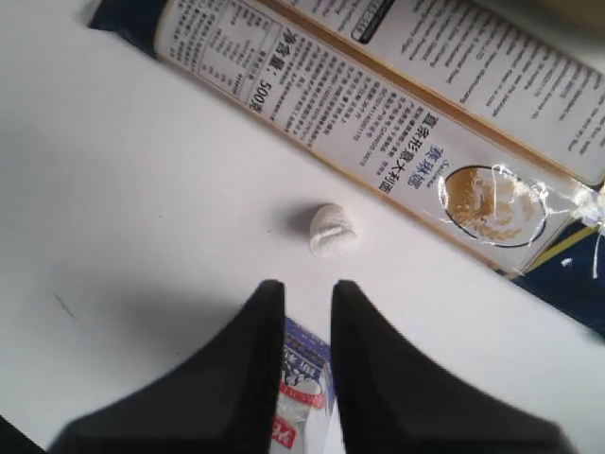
Camera distance of the small white carton at x=304, y=383, in inches?
Answer:
The depth of the small white carton at x=304, y=383 is 7.5 inches.
How far apart are pixel x=277, y=46 and the small white carton at x=304, y=383 in real space, point to point, in inches?
Answer:
A straight line from pixel x=277, y=46 to the small white carton at x=304, y=383 would be 5.8 inches long.
From the viewpoint of this shot, is pixel x=57, y=146 under 4.8 inches away?
Answer:
No
closer to camera: pixel x=377, y=363 or pixel x=133, y=99?
Answer:
Measured from the camera, the closer of pixel x=377, y=363 and pixel x=133, y=99 is pixel x=377, y=363.
what is distance of pixel x=126, y=340 to the camera
Give it in inches.
Answer:
From the viewpoint of this photo, pixel x=126, y=340 is 10.2 inches away.
